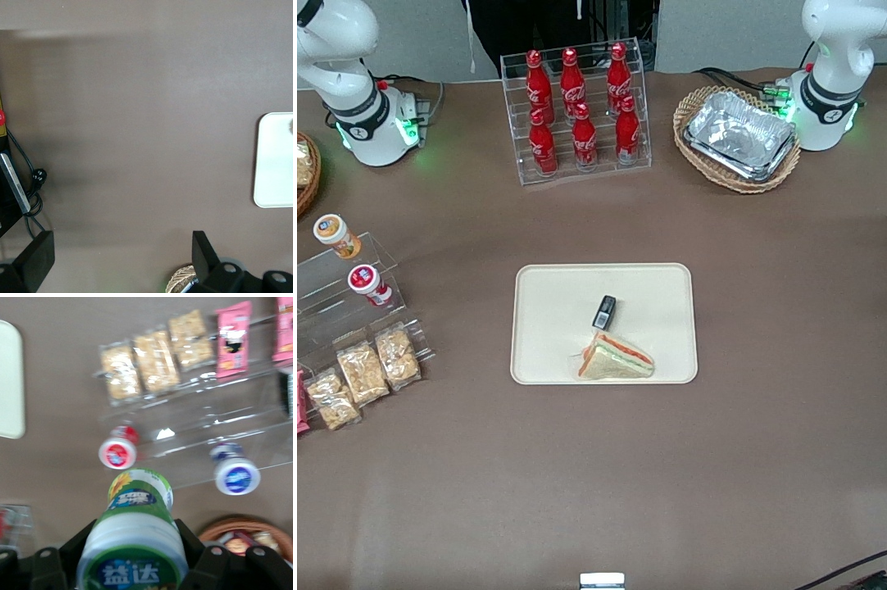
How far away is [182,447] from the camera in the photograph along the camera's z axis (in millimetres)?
565

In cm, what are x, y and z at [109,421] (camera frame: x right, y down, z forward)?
(-8.9, -5.1, 56.3)

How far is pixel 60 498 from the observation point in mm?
667

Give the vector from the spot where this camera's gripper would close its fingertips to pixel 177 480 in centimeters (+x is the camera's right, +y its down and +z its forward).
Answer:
(8.4, 4.2, 45.0)

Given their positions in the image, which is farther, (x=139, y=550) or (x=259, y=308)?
(x=259, y=308)

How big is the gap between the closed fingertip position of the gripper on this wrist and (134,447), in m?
0.261

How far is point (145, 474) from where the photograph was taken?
179 mm

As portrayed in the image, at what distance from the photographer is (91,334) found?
1.613 feet

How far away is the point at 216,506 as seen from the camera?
0.628m

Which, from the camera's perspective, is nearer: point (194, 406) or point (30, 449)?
point (194, 406)

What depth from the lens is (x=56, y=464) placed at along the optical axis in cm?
62.4

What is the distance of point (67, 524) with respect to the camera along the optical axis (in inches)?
27.61

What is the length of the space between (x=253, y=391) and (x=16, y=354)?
522 millimetres

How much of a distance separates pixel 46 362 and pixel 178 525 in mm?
513

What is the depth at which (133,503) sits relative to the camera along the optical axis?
13.3 cm

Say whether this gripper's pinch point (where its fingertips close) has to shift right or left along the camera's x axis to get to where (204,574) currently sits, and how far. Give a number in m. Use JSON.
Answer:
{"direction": "right", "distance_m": 0.025}

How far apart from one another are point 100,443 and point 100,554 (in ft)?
1.614

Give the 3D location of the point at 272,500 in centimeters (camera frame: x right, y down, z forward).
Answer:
(33.4, 15.1, 60.5)

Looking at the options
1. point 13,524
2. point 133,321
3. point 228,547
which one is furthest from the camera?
point 13,524

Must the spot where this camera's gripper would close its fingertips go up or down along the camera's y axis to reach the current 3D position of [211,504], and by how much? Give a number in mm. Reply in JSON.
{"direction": "down", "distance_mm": 112}

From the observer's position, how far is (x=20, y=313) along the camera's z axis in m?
0.490

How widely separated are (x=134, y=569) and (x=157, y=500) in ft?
0.148

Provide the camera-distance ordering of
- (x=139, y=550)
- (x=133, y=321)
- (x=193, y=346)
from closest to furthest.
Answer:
(x=139, y=550)
(x=193, y=346)
(x=133, y=321)

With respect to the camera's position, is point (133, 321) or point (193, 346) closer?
point (193, 346)

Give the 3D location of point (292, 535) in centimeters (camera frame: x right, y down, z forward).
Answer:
(41.1, 26.2, 64.4)

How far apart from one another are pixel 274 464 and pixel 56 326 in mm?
585

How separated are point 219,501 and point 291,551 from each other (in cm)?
22.6
